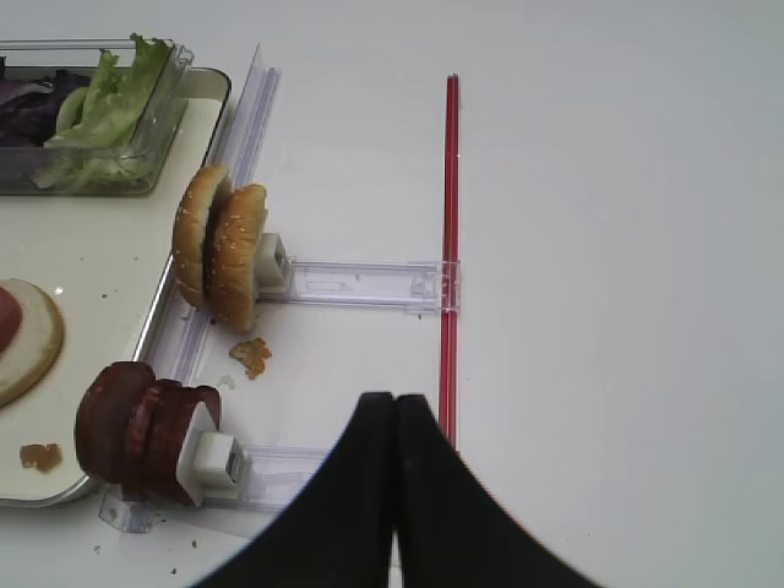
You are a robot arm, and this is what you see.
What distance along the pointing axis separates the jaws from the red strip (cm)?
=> 18.7 cm
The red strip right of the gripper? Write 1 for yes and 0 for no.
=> 1
